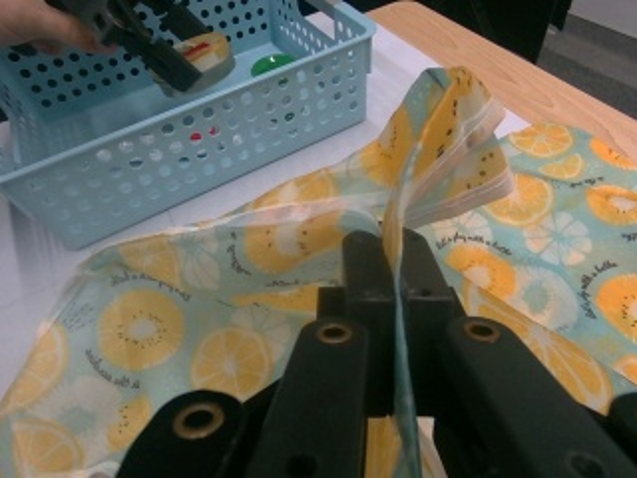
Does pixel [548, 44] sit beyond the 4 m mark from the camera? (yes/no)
No
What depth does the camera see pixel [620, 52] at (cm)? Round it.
144 cm from the camera.
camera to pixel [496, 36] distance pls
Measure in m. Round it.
Depth: 1.32 m.
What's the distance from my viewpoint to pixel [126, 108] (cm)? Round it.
I'd estimate 45 cm.
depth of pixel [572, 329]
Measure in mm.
It's about 241 mm away.
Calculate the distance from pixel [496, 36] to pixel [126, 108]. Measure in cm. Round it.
It's about 126 cm.
